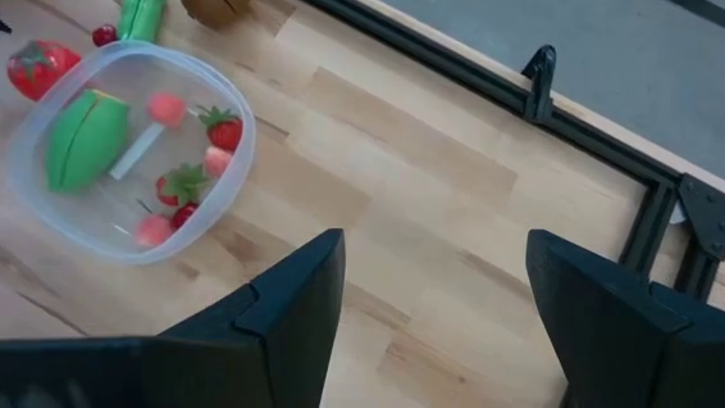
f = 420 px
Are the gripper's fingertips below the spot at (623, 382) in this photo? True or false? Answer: False
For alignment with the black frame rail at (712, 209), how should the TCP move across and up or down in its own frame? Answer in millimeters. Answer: Right: 262 millimeters and down: 102 millimeters
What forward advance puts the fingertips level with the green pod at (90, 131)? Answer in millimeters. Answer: About 230 millimeters
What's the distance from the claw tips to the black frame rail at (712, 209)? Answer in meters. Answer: About 0.371 meters
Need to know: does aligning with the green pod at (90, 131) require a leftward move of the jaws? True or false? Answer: True
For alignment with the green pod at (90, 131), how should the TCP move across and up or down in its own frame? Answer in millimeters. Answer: Left: 269 millimeters and down: 27 millimeters
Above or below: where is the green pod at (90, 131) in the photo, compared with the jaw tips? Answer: Above
